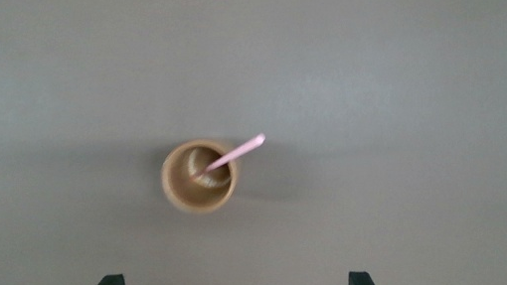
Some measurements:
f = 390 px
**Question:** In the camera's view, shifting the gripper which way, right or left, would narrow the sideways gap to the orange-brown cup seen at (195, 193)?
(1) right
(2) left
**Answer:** (2)

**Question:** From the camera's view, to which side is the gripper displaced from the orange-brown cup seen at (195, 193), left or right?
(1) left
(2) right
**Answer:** (2)

